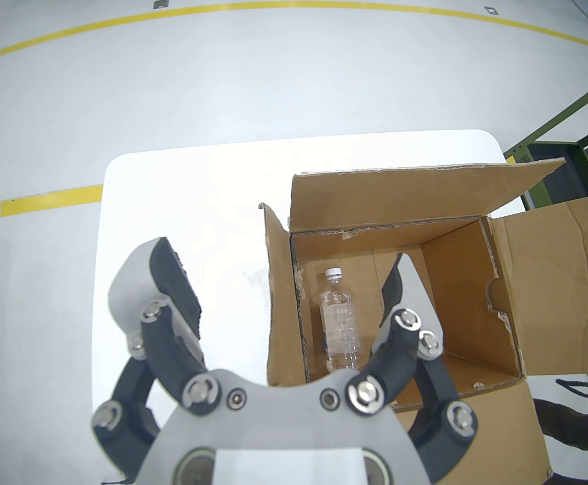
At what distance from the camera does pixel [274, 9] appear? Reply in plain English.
Close to 1.53 m.
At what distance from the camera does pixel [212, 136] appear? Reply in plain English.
Close to 1.21 m.
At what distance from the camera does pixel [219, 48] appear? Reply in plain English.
Close to 1.39 m.
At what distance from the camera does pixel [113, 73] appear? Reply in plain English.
Close to 1.30 m.
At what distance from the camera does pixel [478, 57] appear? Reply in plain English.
Close to 1.58 m.
